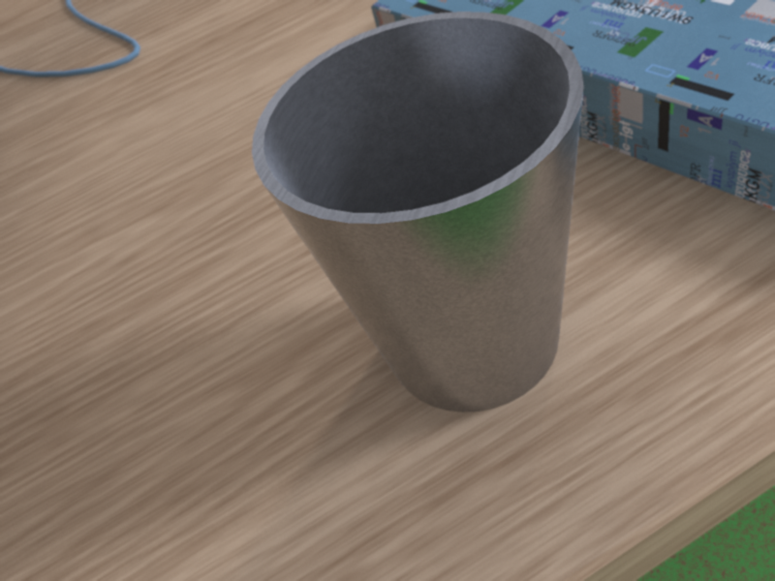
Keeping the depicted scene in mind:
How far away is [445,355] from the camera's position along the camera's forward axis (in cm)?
19.8

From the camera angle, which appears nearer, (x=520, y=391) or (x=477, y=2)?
(x=520, y=391)

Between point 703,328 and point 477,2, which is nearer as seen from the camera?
point 703,328

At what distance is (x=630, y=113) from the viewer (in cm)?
26.7

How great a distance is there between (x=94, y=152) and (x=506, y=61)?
257mm

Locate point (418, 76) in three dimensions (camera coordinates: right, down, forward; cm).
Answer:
(0.9, -6.0, 21.1)

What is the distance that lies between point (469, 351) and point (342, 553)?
6.8 centimetres

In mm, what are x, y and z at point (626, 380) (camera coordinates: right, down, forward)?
(71, 27, 222)

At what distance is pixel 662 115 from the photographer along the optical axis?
0.843ft

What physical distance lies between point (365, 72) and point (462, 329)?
78 millimetres

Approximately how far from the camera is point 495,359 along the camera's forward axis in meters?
0.203

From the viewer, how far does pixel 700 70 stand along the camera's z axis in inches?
10.06

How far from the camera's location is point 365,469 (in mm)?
223

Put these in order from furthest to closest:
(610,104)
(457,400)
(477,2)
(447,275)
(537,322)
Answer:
1. (477,2)
2. (610,104)
3. (457,400)
4. (537,322)
5. (447,275)

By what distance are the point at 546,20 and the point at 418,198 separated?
0.375 ft

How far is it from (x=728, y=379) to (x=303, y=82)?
0.146 meters

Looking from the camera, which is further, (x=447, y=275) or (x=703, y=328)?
(x=703, y=328)

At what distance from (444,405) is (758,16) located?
18.1 centimetres

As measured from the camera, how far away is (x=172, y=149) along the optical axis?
1.192ft

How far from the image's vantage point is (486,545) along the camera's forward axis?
19.9 centimetres

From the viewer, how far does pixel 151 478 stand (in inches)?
9.45

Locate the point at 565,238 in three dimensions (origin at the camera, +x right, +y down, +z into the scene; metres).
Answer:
(0.045, -0.013, 0.189)

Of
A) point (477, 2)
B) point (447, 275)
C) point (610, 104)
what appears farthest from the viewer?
point (477, 2)
